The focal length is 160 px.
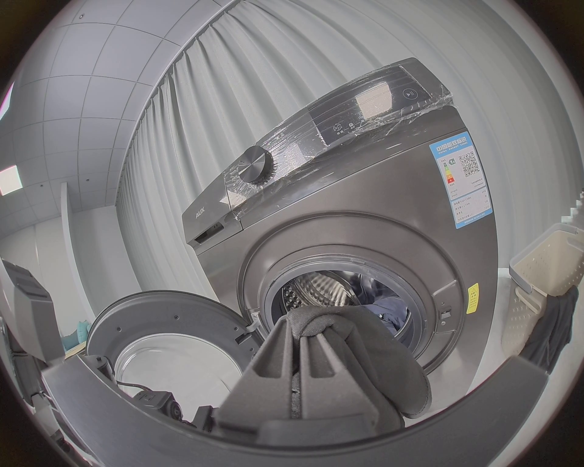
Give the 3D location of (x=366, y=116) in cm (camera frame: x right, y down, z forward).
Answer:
(8.9, -14.0, 15.2)

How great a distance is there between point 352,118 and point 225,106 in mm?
1067

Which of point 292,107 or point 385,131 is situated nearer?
point 385,131

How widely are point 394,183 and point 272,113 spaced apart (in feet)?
2.810

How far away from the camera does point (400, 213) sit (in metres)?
0.172

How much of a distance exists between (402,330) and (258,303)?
331 mm

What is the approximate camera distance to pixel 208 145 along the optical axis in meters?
0.920

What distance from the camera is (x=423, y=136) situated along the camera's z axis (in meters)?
0.134

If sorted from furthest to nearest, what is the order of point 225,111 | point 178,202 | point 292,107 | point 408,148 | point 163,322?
1. point 178,202
2. point 225,111
3. point 292,107
4. point 163,322
5. point 408,148

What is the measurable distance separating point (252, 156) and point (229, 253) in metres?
0.197

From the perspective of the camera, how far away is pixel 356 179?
183mm

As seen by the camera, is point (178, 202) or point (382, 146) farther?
point (178, 202)

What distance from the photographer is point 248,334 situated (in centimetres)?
32.2

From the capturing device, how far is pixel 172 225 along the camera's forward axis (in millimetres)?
1264

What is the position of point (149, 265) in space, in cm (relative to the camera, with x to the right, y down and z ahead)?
(-219.6, 49.1, 187.6)

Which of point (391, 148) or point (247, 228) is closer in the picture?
point (391, 148)

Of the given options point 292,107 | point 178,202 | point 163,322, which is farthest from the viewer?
point 178,202

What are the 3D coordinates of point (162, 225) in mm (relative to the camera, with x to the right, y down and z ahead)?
(-1362, -83, 1369)

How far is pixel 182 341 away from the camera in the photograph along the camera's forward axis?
23.5 cm

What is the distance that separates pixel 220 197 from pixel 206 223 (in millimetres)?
70

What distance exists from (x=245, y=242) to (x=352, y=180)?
0.685ft

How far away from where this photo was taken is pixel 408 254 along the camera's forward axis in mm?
185

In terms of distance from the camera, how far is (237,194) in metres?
0.259
